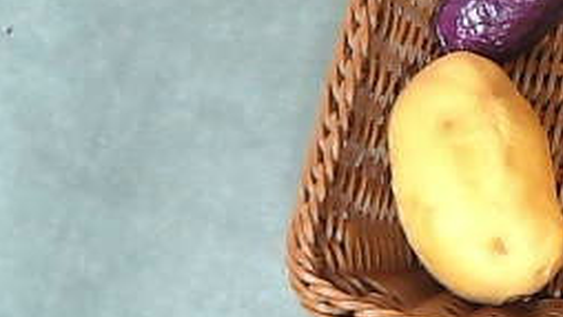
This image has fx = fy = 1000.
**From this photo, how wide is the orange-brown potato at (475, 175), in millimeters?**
The orange-brown potato at (475, 175): about 58 millimeters.

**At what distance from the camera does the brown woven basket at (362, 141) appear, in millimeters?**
Around 377 millimeters.

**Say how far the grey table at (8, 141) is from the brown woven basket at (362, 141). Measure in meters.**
Estimated: 0.215 meters.

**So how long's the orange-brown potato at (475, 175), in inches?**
Best guess, 3.5 inches.

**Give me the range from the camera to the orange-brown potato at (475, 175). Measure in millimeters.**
Its depth is about 339 millimeters.

